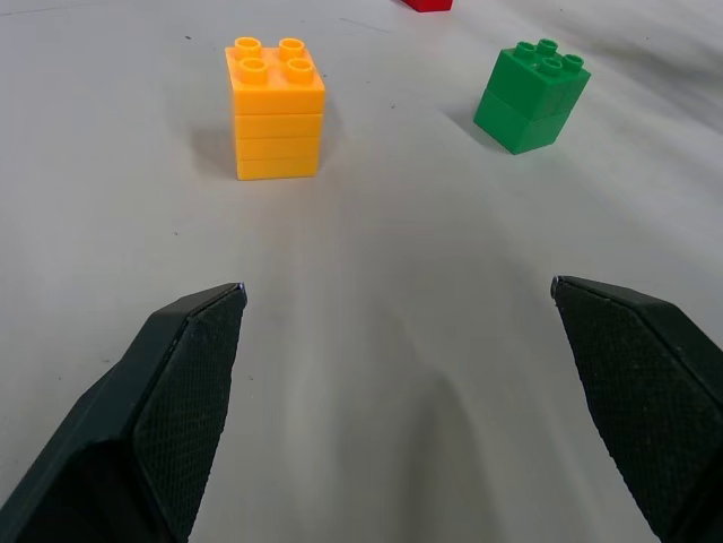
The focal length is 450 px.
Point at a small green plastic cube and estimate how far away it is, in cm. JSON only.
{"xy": [540, 82], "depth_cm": 18.8}
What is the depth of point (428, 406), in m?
0.121
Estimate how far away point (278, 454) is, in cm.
10.7
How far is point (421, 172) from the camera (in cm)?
19.3
